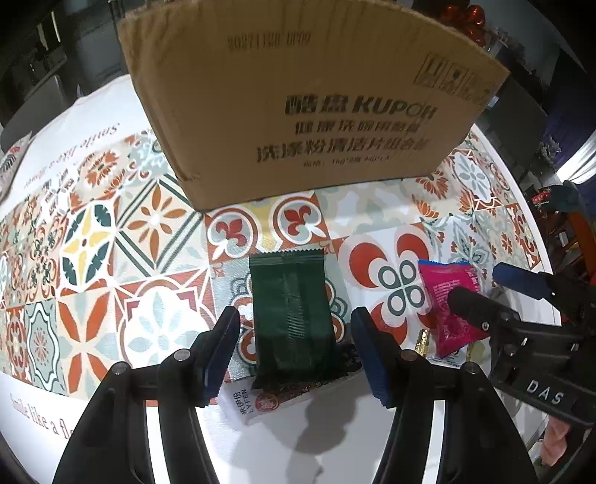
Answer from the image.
Tell me the distance from the viewpoint to the brown cardboard box at (309, 101). In millimeters, please. 96
Estimate, in the real 3D scene, the distance from the dark green foil packet at (292, 317) to the brown cardboard box at (309, 101). In millimeters, please. 120
Determine the distance from pixel (170, 210) to pixel (357, 376). In millimeters, please. 194
Depth to the dark green foil packet at (292, 317), please. In millimeters, please. 134
How far would I have to move to get from pixel (471, 312) to pixel (471, 195) in a straight line, in millimeters? 188
